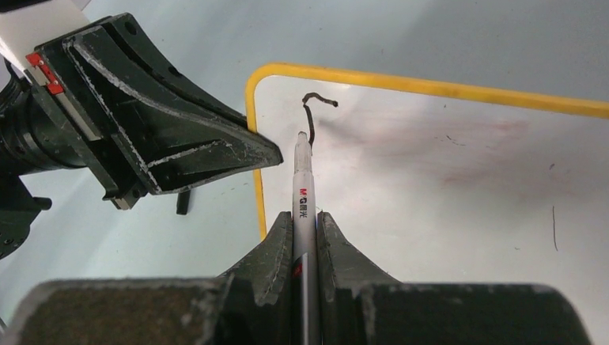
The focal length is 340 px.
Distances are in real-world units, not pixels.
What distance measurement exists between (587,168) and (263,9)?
14.64 inches

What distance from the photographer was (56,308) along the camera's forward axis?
0.033 meters

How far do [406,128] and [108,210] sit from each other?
35.2 centimetres

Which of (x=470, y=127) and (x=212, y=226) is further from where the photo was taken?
(x=212, y=226)

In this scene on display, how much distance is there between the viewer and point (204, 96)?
20.5 centimetres

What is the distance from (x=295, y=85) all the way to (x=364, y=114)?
3.9 centimetres

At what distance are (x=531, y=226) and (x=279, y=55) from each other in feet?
1.007

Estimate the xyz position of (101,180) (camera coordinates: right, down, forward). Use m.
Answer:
(-0.119, 0.004, 0.199)

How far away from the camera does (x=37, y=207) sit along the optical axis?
0.803 feet

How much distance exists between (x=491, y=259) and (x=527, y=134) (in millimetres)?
92

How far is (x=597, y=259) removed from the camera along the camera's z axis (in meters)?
0.190

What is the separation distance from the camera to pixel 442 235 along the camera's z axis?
21.7cm

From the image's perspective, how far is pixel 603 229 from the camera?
0.178 metres

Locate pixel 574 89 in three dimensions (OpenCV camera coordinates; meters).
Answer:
(0.258, -0.079, 0.320)

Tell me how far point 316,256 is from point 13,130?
21.2cm

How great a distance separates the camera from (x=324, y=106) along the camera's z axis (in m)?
0.182

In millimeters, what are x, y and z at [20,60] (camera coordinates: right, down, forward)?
(-133, -52, 160)

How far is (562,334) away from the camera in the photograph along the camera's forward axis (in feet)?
0.104

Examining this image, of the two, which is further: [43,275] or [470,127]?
[43,275]

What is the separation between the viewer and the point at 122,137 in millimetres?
191

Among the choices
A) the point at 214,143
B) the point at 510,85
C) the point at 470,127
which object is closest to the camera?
the point at 470,127

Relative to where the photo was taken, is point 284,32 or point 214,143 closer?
point 214,143

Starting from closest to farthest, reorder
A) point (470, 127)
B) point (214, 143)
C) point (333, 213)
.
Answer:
point (470, 127), point (214, 143), point (333, 213)
